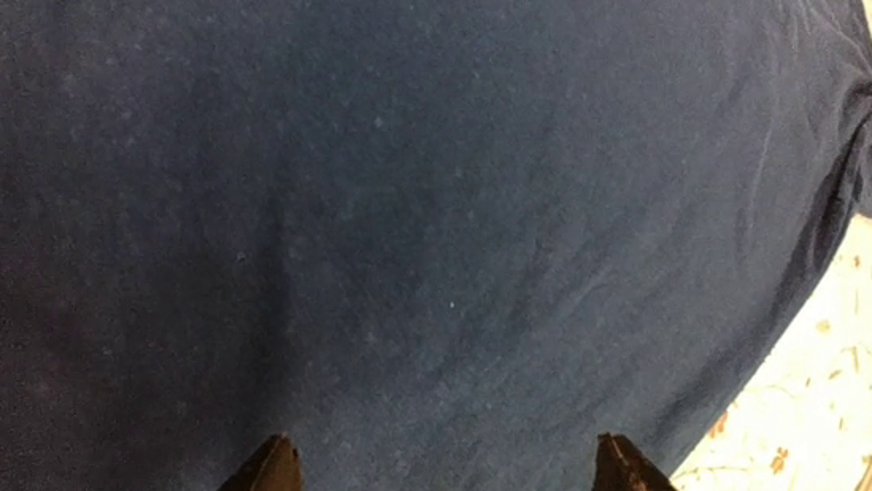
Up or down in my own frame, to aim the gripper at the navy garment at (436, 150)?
up
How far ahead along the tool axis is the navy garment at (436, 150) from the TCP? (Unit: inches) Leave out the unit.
3.5
